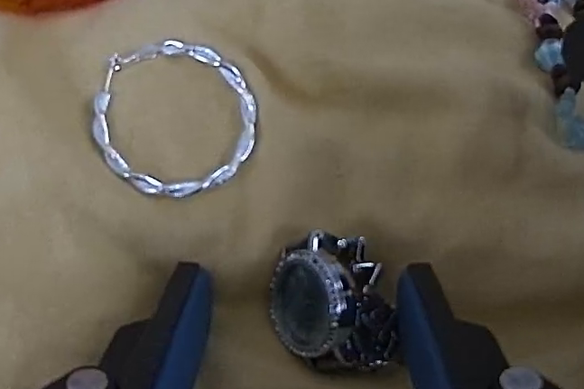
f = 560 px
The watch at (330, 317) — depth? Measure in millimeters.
101 mm
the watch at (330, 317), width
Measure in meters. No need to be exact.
0.02 m
